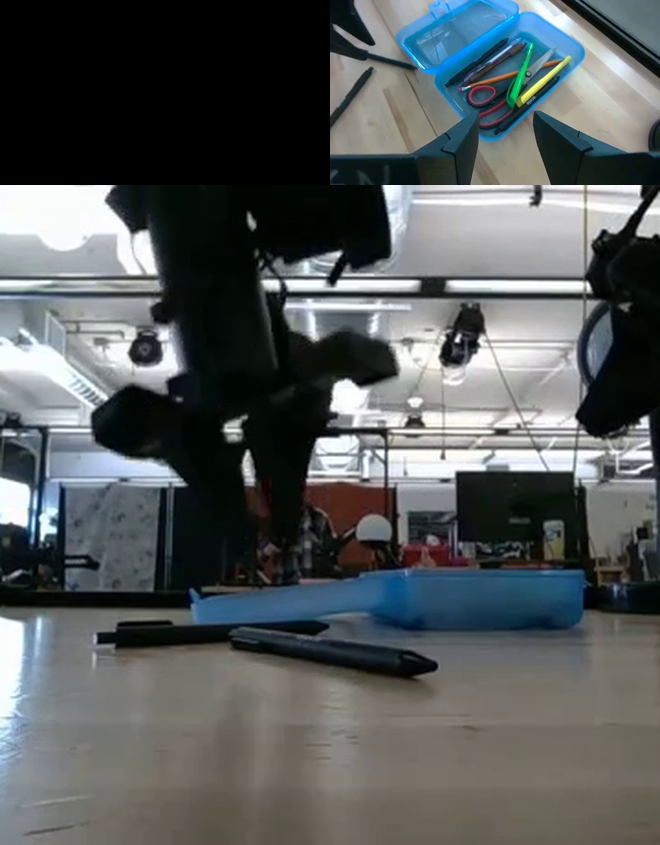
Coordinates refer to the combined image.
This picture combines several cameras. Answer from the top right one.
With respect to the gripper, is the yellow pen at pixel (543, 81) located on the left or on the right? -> right
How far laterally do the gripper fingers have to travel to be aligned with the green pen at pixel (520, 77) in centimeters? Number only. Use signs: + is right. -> 3.0
